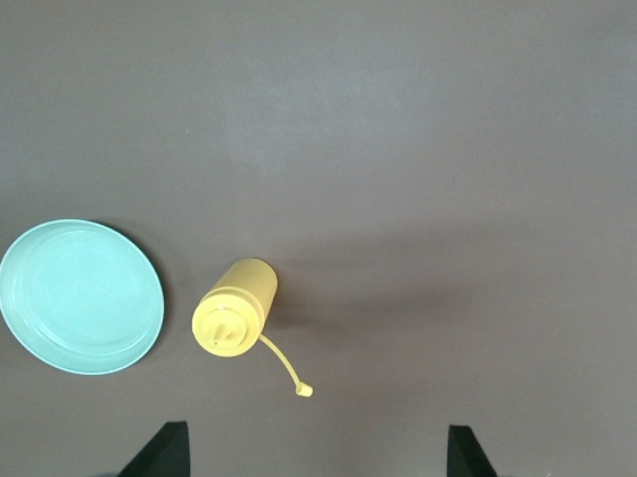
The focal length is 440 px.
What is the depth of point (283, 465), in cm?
63.1
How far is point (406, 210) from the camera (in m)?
0.547
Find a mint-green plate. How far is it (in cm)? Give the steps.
Pixel: (80, 292)
Endpoints: (3, 258), (157, 334)
Apparent size = √((157 − 3)² + (334 − 258)²) = 172 px
Physical size ≈ 19.8 cm
Distance = focal length × physical size / apparent size = 440 × 19.8 / 172 = 50.7 cm
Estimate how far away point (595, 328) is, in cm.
59.5
